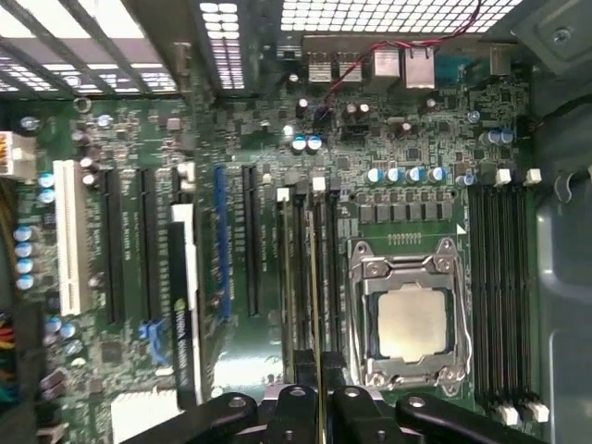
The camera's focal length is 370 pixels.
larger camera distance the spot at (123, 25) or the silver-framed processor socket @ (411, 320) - the silver-framed processor socket @ (411, 320)
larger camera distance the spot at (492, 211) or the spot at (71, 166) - the spot at (492, 211)
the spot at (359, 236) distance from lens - 22.9 cm
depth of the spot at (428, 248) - 23.3 cm
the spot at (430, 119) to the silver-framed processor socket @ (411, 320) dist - 12.8 cm
